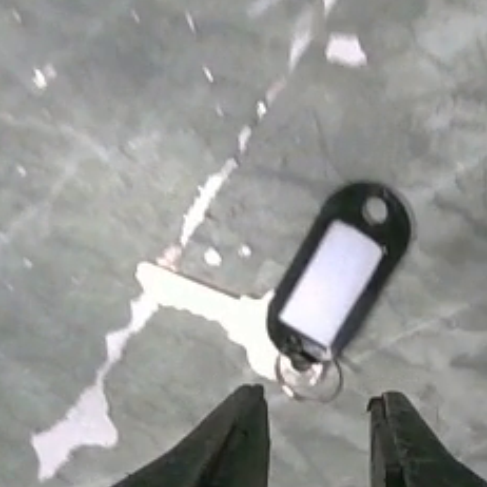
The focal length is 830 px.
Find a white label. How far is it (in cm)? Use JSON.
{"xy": [346, 258], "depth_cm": 19.8}
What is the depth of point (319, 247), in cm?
19.9
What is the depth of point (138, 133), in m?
0.199
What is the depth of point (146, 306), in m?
0.215
